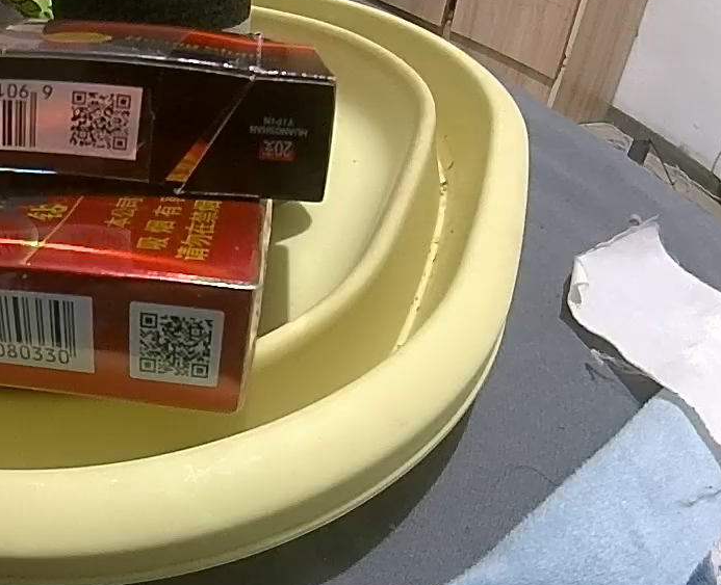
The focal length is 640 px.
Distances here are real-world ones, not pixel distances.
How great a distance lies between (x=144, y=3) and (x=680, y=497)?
8.11 inches

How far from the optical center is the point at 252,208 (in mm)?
117

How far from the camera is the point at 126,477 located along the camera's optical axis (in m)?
0.089

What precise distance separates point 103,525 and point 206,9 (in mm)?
173

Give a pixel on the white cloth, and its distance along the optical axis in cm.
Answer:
(681, 342), 18.4 cm

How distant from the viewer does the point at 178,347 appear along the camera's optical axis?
0.096m

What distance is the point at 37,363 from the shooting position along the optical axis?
0.095m

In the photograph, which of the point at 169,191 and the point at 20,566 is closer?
the point at 20,566

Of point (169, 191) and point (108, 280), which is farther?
point (169, 191)

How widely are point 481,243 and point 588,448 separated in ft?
0.201

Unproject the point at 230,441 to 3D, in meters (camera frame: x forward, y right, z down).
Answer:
(0.097, -0.020, 0.023)

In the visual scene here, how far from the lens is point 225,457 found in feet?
0.312

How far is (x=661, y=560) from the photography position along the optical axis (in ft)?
0.422

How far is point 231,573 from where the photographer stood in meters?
0.116

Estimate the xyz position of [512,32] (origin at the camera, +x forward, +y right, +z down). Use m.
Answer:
(1.618, 0.433, -0.708)

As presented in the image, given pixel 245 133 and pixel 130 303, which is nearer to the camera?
pixel 130 303

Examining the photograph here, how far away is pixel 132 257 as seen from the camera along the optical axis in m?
0.095

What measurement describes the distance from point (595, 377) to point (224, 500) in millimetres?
126
